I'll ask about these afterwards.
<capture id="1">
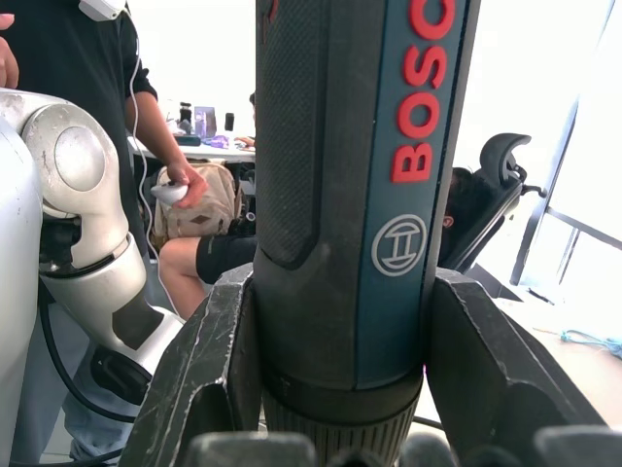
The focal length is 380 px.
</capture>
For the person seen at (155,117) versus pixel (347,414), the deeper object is the person seen at (155,117).
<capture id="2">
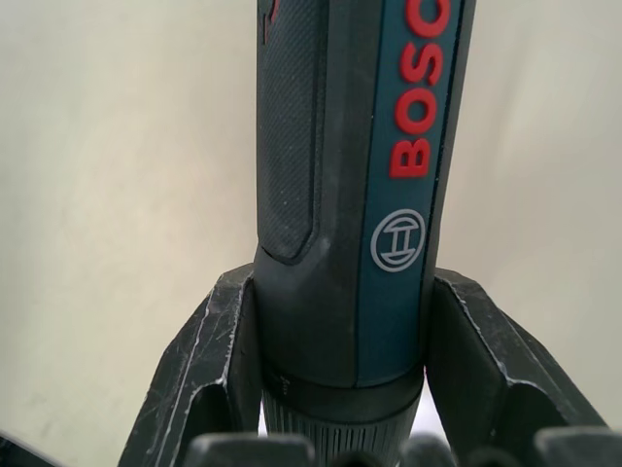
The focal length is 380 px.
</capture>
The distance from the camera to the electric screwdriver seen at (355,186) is 60 millimetres.
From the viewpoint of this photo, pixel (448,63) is 60 millimetres away.
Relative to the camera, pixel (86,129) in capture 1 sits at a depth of 239 millimetres.
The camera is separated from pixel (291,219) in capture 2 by 66 millimetres.
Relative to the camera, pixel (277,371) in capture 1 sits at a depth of 80 millimetres.
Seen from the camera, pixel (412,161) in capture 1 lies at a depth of 61 millimetres.
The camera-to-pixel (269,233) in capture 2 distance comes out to 71 millimetres.
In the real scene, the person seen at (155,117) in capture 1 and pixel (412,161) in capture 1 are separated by 877 millimetres, point to point.
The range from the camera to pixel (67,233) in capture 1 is 245 millimetres.
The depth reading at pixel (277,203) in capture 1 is 66 millimetres.
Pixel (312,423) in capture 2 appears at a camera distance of 78 millimetres.
